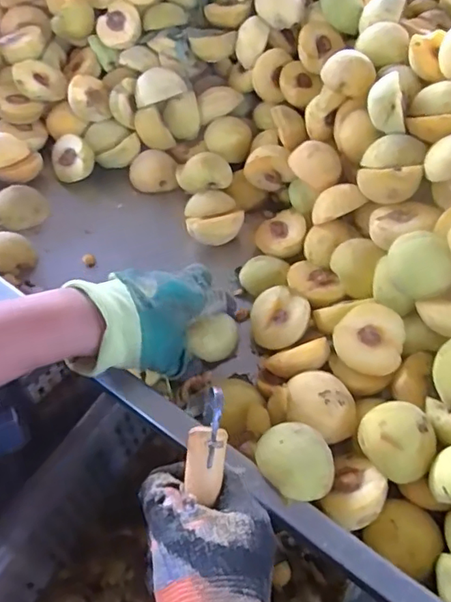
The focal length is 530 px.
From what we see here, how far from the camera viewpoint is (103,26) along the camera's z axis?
2.180 feet

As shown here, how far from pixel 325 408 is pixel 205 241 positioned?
23.5 cm

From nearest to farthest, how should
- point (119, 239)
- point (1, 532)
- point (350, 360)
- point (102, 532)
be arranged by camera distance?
point (350, 360)
point (1, 532)
point (119, 239)
point (102, 532)

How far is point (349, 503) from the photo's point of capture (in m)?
0.394

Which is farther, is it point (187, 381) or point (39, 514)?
point (39, 514)

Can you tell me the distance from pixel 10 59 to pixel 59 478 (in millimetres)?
511

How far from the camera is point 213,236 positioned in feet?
1.880

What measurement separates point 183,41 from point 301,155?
0.226 metres

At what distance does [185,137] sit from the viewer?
2.165ft

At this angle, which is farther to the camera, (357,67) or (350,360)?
(357,67)

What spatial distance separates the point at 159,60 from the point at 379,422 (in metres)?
0.514

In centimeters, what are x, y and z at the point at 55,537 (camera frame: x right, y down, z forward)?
(-18.9, 26.3, 62.4)

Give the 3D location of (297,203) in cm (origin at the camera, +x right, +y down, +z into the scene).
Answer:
(8.3, -11.2, 59.3)

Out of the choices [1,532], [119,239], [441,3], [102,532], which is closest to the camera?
[1,532]

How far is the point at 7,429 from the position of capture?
1.177 ft

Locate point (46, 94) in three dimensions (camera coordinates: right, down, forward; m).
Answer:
(-0.223, -0.258, 0.658)

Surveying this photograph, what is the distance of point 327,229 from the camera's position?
0.549 m

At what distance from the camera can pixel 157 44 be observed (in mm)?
656

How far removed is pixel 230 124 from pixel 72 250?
241mm

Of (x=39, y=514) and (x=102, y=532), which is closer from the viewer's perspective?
(x=39, y=514)

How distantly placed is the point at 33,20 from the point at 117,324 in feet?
1.786

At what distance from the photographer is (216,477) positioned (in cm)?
32.9

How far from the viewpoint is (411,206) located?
0.508 meters
